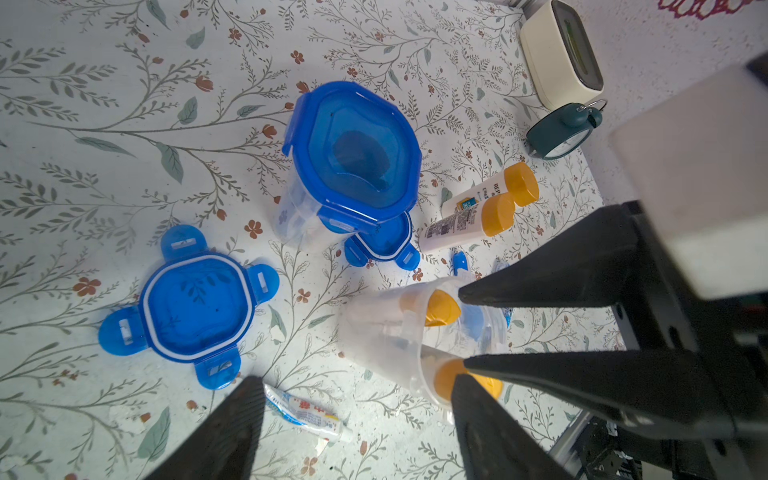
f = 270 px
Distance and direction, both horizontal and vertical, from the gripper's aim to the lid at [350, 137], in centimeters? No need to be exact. 1 centimeter left and 6 centimeters up
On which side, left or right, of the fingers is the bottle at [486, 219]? right
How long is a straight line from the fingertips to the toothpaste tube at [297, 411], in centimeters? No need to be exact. 17 centimeters
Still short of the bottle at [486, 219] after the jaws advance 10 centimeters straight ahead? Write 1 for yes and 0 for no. 1
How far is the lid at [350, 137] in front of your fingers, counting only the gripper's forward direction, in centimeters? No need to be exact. 12 centimeters
